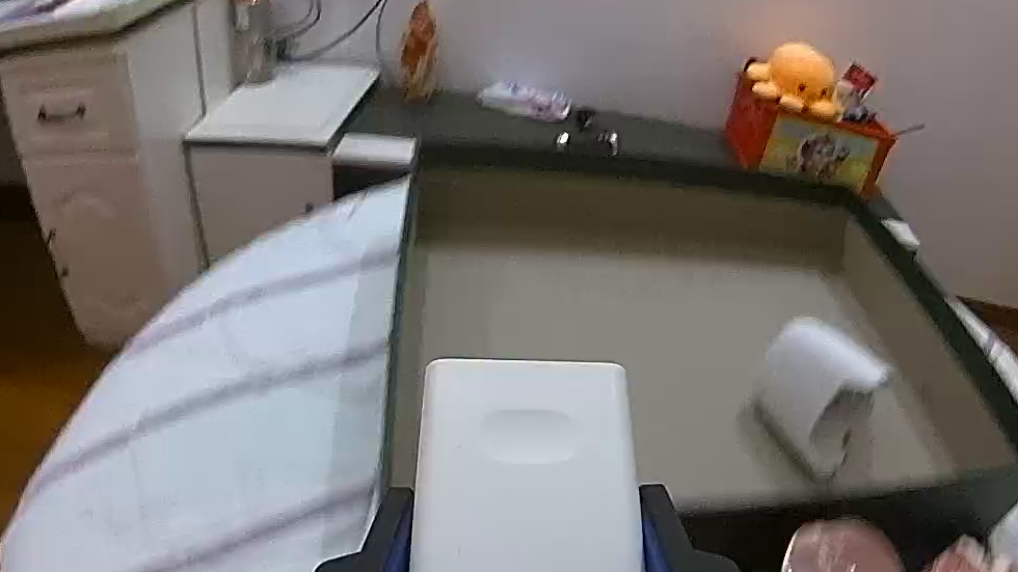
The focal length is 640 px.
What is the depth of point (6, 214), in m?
1.514
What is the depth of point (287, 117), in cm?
111.0
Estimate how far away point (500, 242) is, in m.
0.362
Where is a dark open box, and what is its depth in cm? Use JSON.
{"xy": [919, 286], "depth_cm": 30.6}
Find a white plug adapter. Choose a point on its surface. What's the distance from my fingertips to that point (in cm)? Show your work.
Where the fingertips would meet: at (517, 507), depth: about 13.1 cm
White plug adapter: at (526, 505), depth: about 10.3 cm
Ahead = object depth - fingertip depth = 10.3 - 13.1 = -2.8 cm
Right of the fingertips: about 0.1 cm
Down from the fingertips: about -0.8 cm
Straight-line distance = sqrt(ahead^2 + right^2 + down^2) = sqrt((-2.8)^2 + 0.1^2 + (-0.8)^2) = 2.9 cm
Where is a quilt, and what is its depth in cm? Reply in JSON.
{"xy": [202, 444], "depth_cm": 23.4}
